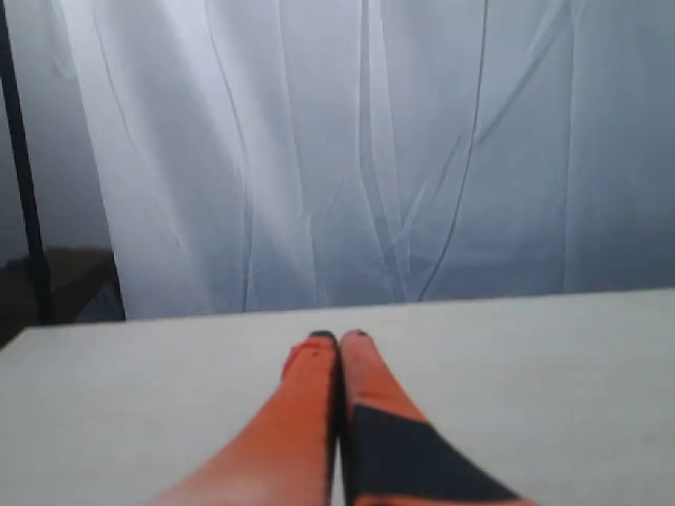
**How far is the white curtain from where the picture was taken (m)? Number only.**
0.797

